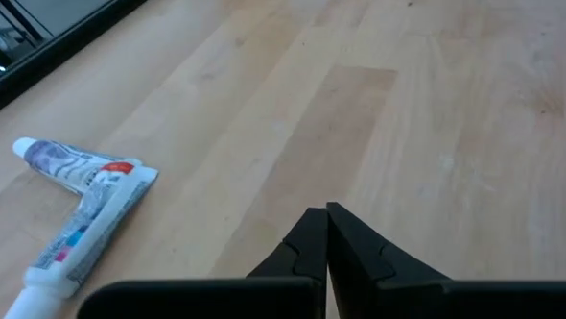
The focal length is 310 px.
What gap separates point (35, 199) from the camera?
0.720 feet

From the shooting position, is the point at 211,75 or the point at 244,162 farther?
the point at 211,75

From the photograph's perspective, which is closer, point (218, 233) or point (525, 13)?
point (218, 233)

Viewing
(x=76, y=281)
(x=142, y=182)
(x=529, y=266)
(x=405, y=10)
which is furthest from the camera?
(x=405, y=10)

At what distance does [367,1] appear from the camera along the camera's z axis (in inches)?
11.19

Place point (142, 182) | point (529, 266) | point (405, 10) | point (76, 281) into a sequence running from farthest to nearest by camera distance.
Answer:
point (405, 10)
point (142, 182)
point (76, 281)
point (529, 266)

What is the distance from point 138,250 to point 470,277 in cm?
16.7

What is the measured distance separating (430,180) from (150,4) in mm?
403

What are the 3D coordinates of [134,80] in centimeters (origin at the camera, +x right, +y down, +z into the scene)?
(-13.5, -7.2, 28.7)

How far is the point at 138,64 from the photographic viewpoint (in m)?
0.305

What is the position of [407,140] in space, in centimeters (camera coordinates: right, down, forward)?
(7.2, -1.1, 17.6)

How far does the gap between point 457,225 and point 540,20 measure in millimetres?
181

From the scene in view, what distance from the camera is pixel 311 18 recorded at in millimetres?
286

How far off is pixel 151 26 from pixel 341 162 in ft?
0.973

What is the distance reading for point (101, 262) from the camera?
0.176 m

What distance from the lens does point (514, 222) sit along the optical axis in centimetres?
13.6

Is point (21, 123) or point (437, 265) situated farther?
point (21, 123)

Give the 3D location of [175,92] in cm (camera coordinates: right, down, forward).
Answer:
(-8.9, -5.5, 25.9)

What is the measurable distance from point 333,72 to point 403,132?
7.6 centimetres

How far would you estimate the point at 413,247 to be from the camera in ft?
0.465

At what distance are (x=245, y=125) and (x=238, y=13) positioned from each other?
0.559 feet

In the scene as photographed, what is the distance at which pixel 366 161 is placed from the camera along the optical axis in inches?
6.84

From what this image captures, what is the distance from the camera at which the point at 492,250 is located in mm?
132
